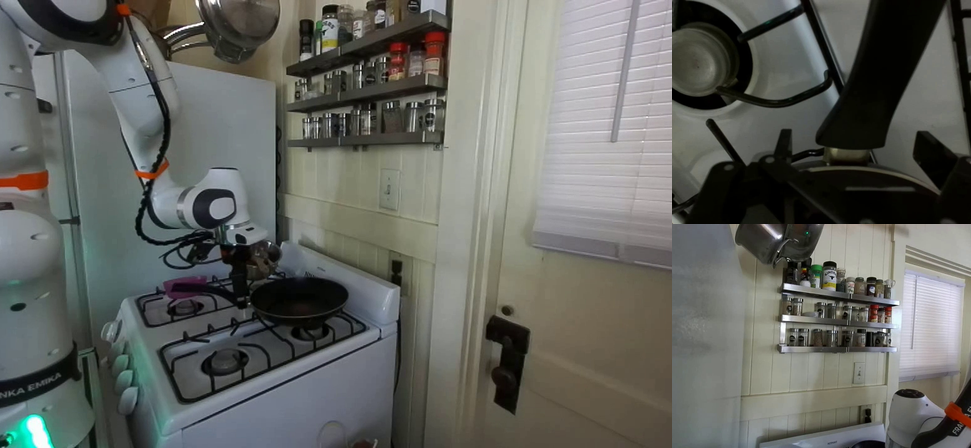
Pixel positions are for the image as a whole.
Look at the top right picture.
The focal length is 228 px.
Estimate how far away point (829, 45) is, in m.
0.200
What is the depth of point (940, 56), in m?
0.210
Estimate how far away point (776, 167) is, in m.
0.110
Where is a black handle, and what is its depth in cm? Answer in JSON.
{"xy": [878, 84], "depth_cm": 12.2}
